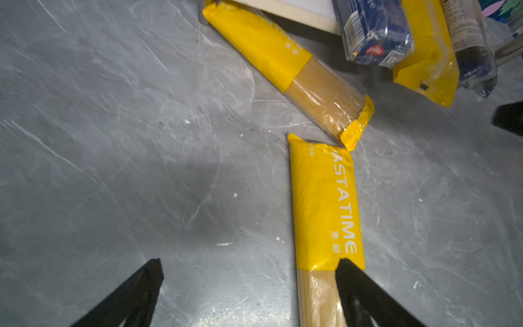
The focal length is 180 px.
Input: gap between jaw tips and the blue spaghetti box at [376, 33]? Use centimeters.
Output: 25.0cm
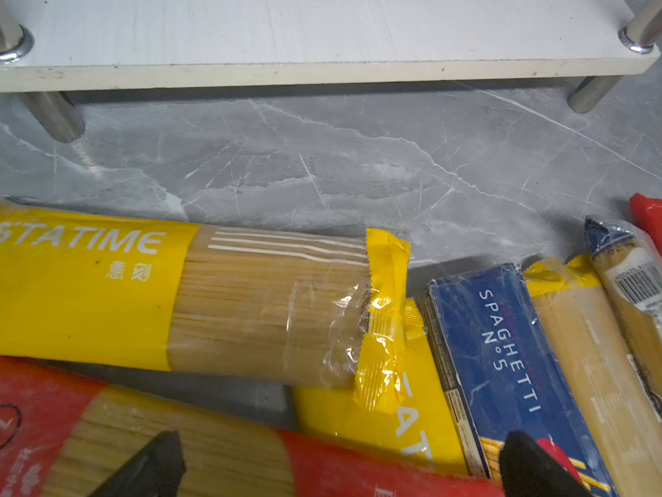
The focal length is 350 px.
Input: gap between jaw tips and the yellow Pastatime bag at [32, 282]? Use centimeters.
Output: 18.3cm
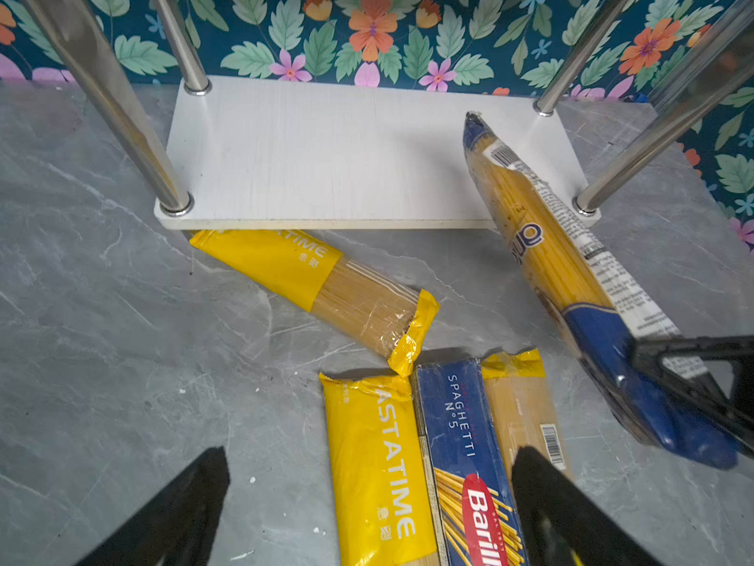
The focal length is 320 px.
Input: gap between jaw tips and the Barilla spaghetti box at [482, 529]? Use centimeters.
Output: 23.5cm
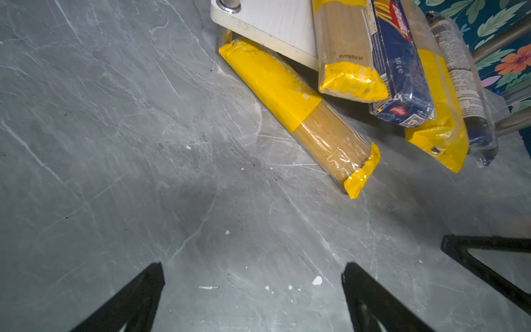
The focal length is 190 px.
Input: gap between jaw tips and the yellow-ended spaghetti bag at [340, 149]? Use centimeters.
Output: 20.9cm
